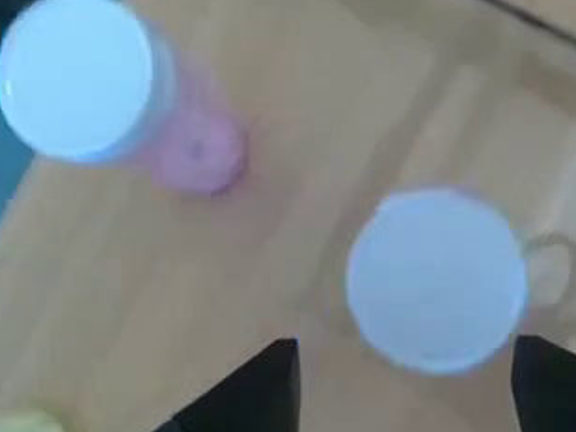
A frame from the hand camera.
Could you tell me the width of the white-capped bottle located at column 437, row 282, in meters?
0.025 m.
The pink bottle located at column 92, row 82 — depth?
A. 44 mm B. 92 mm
B. 92 mm
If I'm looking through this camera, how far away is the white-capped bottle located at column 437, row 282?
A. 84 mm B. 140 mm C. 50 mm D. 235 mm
A. 84 mm
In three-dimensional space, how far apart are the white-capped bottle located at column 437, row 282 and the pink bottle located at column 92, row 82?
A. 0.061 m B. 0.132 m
A. 0.061 m
